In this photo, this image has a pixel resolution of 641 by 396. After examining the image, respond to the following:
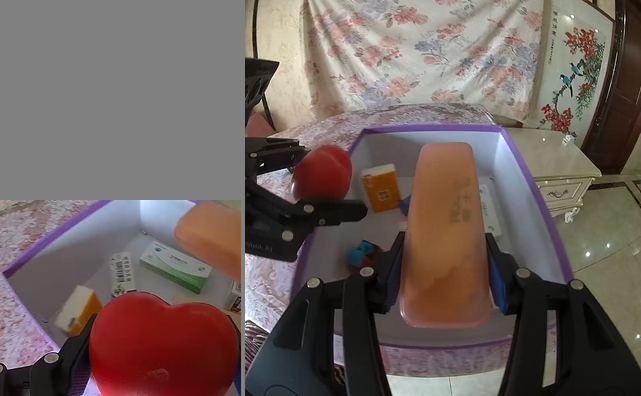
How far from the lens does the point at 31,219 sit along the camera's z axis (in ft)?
1.447

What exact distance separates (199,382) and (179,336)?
0.062ft

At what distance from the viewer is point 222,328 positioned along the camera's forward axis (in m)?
0.071

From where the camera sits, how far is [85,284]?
312 millimetres

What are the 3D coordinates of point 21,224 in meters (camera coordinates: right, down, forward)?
(-0.248, -0.163, 0.437)

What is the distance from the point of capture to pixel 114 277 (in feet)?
0.916

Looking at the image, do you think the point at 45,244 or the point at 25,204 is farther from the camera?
the point at 25,204

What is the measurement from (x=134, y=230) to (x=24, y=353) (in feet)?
0.877

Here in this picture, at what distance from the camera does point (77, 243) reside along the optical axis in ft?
0.836

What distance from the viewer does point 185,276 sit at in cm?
27.7

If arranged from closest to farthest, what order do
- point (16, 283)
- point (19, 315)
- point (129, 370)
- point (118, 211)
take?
point (129, 370) → point (16, 283) → point (118, 211) → point (19, 315)

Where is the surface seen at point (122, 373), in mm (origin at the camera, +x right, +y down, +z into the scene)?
(0, 28, 72)

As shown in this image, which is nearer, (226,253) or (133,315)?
(133,315)

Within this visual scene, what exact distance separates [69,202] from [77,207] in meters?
0.042

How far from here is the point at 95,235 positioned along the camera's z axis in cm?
27.3

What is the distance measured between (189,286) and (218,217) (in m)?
0.154

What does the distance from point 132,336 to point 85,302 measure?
0.137 meters

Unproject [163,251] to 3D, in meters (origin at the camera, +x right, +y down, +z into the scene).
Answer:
(0.066, -0.071, 0.305)

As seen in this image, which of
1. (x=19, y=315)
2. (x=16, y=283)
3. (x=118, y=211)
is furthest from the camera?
(x=19, y=315)

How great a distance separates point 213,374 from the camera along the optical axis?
6.6 centimetres

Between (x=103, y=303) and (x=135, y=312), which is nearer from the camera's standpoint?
(x=135, y=312)

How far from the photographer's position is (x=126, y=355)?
0.238 feet

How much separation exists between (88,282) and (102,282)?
2.2cm
